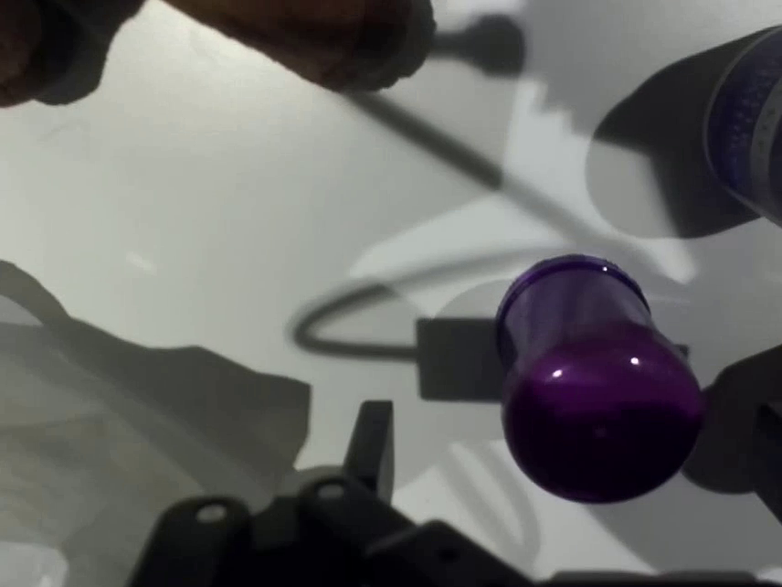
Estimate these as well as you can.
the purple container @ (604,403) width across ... 0.04 m
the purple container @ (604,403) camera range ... 0.13 m
